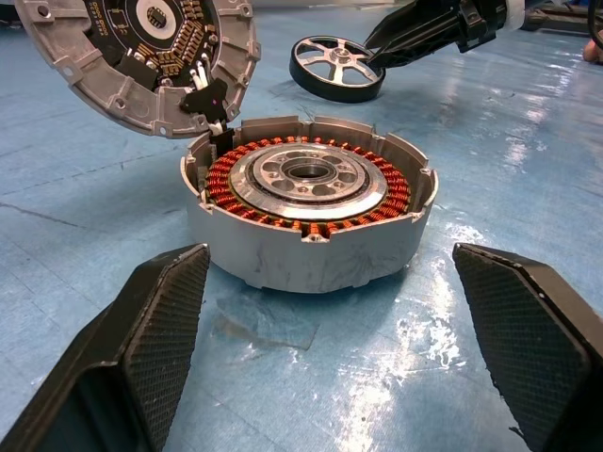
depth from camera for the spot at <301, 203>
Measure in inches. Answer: About 5.0 inches
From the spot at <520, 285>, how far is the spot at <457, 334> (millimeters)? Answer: About 52 millimeters
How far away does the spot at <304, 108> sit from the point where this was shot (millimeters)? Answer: About 289 millimeters
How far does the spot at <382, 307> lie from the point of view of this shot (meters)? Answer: About 0.127 meters
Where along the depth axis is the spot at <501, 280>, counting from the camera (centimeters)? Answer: About 8.0 centimeters
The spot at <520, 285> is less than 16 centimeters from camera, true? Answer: Yes
